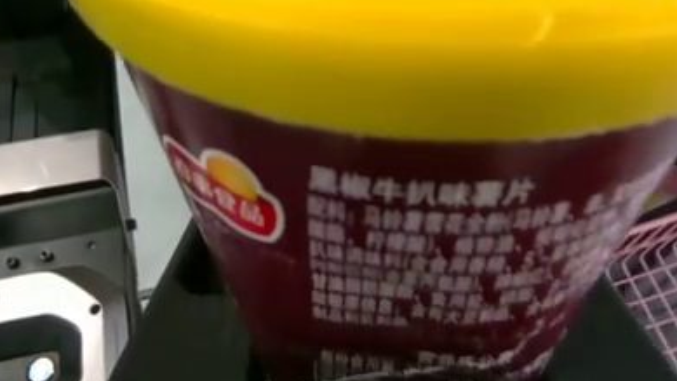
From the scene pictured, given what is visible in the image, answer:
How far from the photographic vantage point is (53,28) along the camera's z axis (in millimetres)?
491

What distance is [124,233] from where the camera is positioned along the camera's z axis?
43.9 centimetres

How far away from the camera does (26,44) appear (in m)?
0.491

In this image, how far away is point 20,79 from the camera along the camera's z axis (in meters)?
0.480

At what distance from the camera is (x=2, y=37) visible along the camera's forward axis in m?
0.485

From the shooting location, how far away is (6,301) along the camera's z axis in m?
0.390

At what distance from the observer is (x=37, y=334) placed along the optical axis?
0.391 meters

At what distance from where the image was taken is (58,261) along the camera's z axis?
1.392 feet

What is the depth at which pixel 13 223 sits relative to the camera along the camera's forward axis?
0.422 meters

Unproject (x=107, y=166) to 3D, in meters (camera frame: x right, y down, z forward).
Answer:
(-0.181, -0.019, 0.444)
